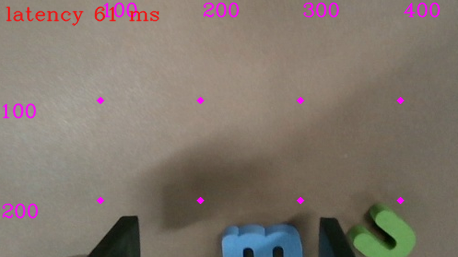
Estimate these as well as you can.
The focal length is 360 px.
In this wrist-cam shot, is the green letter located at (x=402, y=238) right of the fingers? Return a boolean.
True
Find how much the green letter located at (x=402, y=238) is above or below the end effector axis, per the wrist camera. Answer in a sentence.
Looking through the wrist camera, the vertical separation between the gripper's forward line and the green letter located at (x=402, y=238) is 0.4 cm up.
